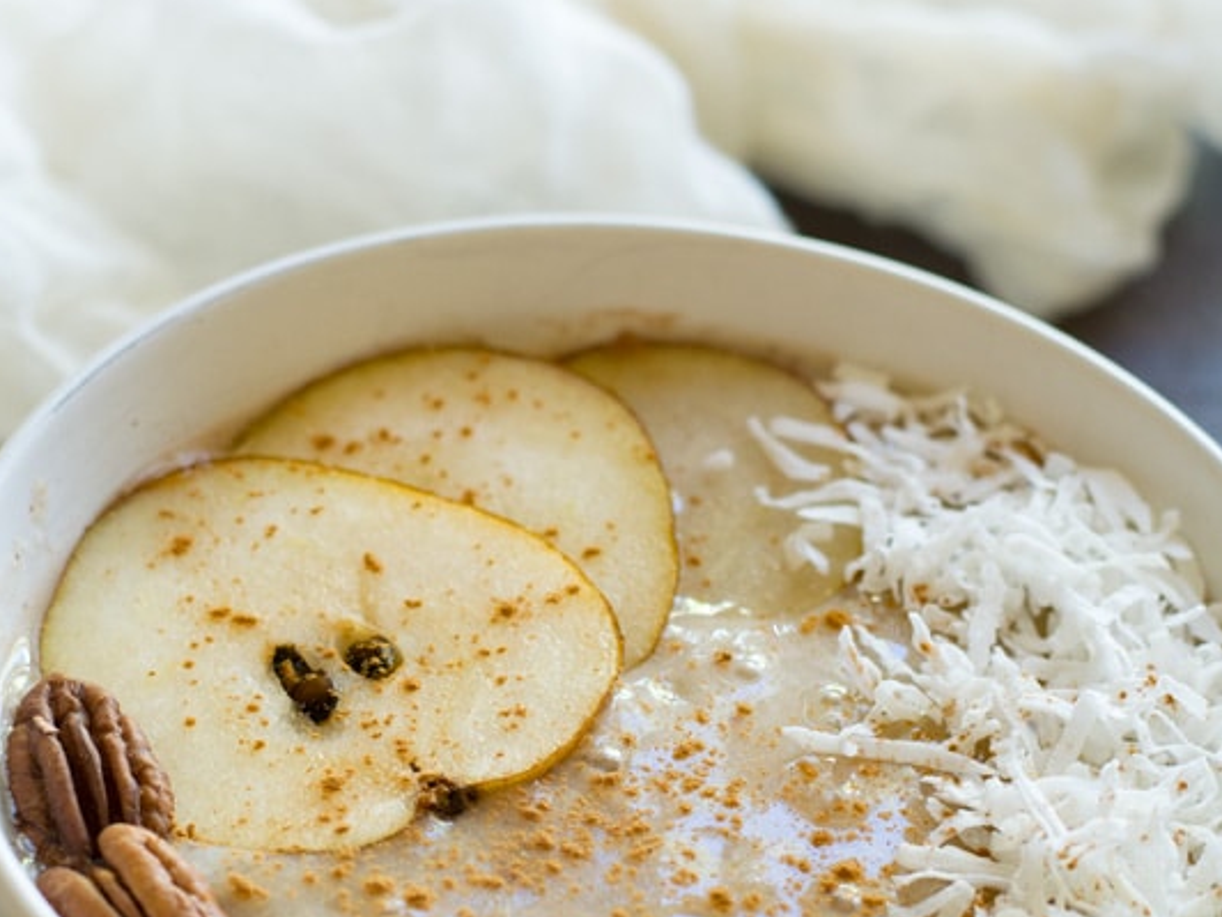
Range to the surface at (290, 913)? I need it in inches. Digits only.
13.5
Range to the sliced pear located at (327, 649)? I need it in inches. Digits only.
14.7
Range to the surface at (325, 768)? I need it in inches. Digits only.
14.1
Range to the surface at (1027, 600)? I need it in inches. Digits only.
15.1
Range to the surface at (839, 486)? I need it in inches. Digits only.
15.7
